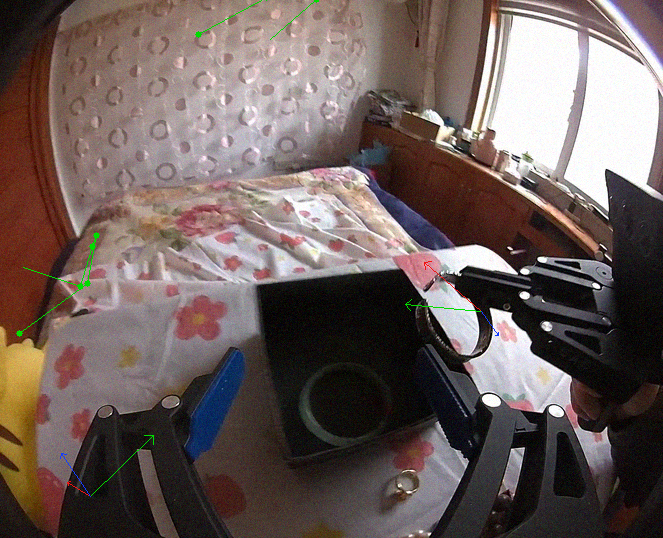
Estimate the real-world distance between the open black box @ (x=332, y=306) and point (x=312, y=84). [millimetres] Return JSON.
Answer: {"result_mm": 1926}
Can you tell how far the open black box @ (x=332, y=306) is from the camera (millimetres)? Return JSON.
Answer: {"result_mm": 215}
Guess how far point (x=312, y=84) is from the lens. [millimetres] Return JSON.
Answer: {"result_mm": 1456}
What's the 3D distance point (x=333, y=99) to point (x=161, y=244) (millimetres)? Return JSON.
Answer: {"result_mm": 1666}
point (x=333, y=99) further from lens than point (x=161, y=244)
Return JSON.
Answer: {"result": true}
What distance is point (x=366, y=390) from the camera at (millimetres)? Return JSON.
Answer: {"result_mm": 191}
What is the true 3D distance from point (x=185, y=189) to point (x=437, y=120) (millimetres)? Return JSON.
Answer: {"result_mm": 1561}
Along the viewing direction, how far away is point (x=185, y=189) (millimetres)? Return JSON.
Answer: {"result_mm": 1006}
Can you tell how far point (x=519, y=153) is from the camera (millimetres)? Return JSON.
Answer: {"result_mm": 1171}
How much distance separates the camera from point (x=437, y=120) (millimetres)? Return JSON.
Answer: {"result_mm": 1332}
